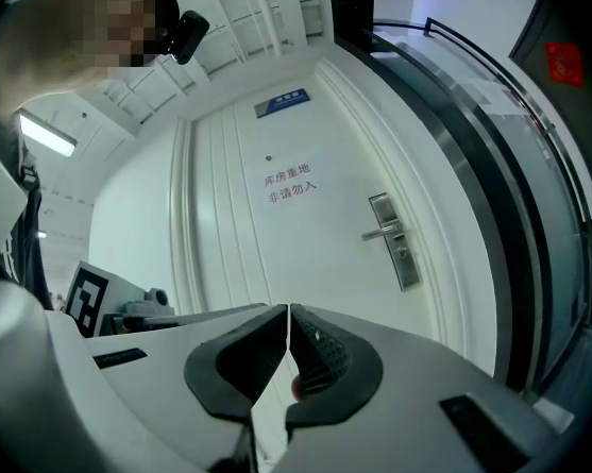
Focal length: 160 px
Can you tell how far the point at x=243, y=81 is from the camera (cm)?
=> around 73.1 cm
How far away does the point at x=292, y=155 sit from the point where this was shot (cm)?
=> around 60.7 cm
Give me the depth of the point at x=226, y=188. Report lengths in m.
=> around 0.637 m
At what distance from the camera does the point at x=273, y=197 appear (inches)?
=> around 23.3 in
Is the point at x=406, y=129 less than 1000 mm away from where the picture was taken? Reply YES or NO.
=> YES
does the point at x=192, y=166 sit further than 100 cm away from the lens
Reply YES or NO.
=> NO
